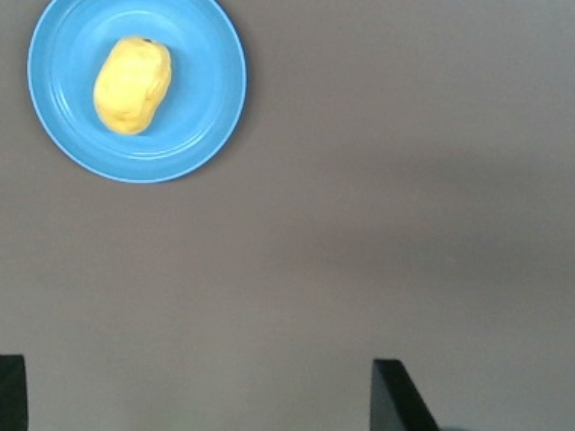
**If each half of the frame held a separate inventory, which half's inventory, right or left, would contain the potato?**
Left

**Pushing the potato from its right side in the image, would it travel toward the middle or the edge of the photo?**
The edge

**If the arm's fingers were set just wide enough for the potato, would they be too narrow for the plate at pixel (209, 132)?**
Yes

